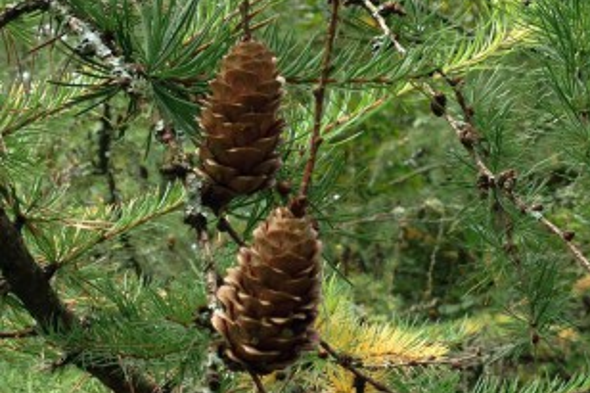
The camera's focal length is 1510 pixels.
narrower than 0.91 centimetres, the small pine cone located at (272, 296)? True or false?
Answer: false
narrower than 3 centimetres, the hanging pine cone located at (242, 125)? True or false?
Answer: true
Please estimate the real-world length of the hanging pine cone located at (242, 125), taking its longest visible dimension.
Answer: about 4.0 centimetres
